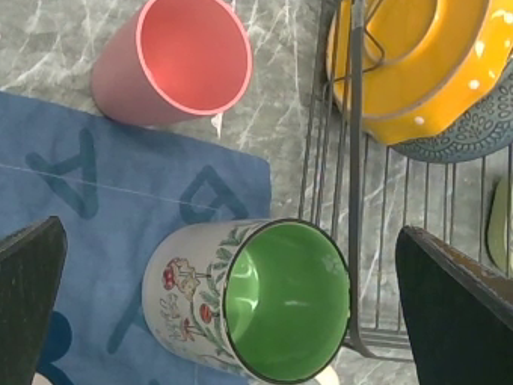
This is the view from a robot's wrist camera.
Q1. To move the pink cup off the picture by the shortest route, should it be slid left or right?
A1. Left

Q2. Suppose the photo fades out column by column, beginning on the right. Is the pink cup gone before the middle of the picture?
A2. No

